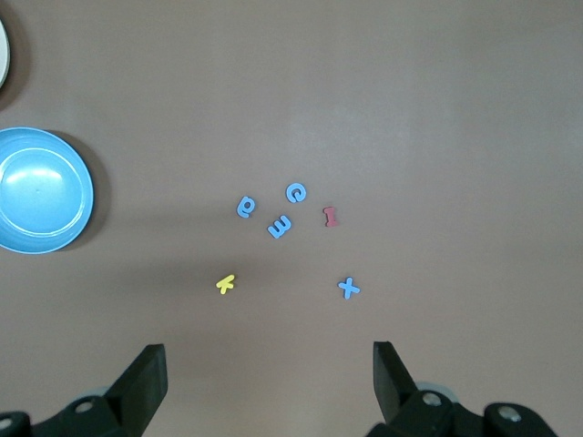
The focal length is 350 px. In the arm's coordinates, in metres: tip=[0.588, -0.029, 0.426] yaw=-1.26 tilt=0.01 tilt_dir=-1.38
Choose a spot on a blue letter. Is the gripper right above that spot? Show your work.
Blue letter: at (278, 229)
Going straight down, the gripper lands at: (281, 226)
Gap right in the image: about -0.005 m
Gap up in the image: about -0.006 m
Image right, in the arm's axes = (cos(yaw), sin(yaw)) = (cos(-1.26), sin(-1.26)) = (0.306, -0.952)
Image up, in the arm's axes = (-sin(yaw), cos(yaw)) = (0.952, 0.306)
Move = gap right * image right + gap up * image up = -0.005 * (0.306, -0.952) + (-0.006) * (0.952, 0.306) = (-0.007, 0.003) m
New position = tip + move = (0.588, -0.029) + (-0.007, 0.003) = (0.581, -0.026) m
Distance to move = sqrt((-0.007)^2 + 0.003^2) = 0.008 m
Lined up (within 0.02 m)? 0.008 < 0.02, so yes
